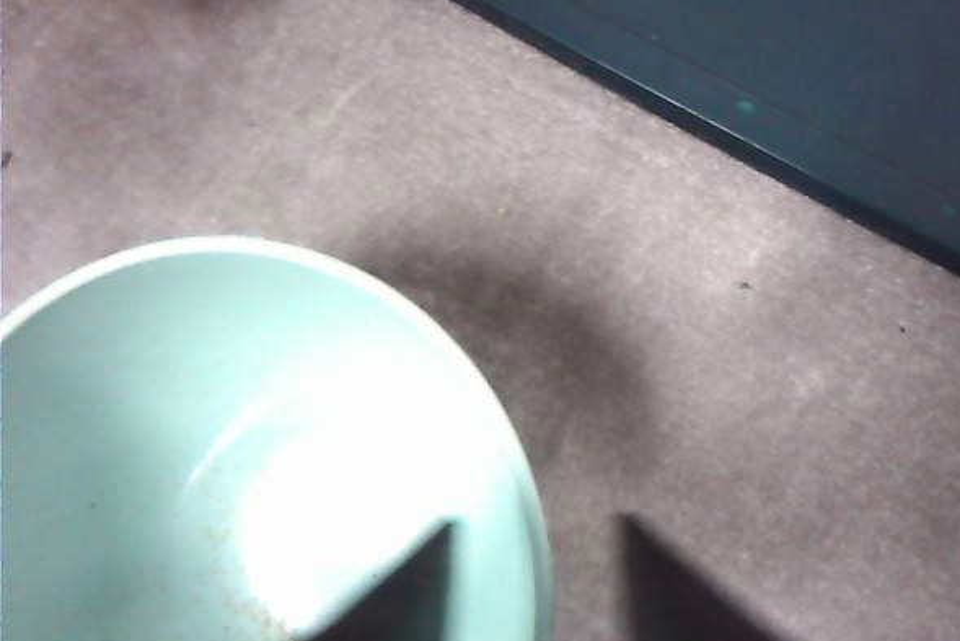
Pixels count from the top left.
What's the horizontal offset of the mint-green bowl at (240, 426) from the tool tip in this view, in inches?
Left 2.7 inches
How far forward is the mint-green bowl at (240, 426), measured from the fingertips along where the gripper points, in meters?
0.050 meters
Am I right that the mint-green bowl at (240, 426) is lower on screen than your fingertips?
No
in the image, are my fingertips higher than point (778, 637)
Yes
